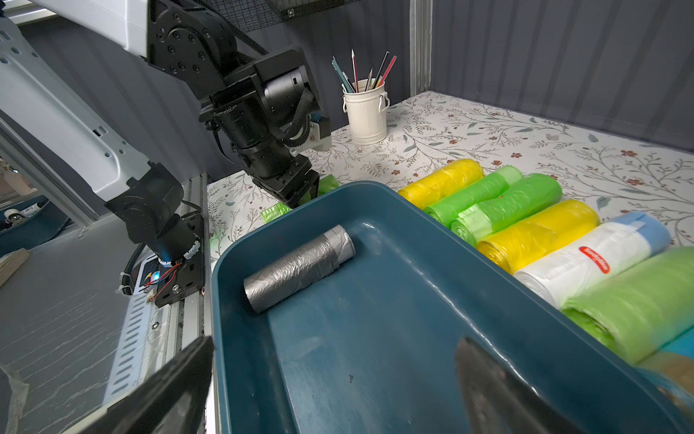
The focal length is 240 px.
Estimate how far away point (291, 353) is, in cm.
26.9
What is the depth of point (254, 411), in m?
0.215
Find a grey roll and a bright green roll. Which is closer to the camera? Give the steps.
Grey roll: at (309, 263), depth ~ 31.2 cm
Bright green roll: at (500, 179), depth ~ 34.8 cm
Comparison: 31.2 < 34.8
Closer to the camera: grey roll
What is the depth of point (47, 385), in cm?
30.5
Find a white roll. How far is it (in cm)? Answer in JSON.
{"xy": [613, 247], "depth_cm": 23.8}
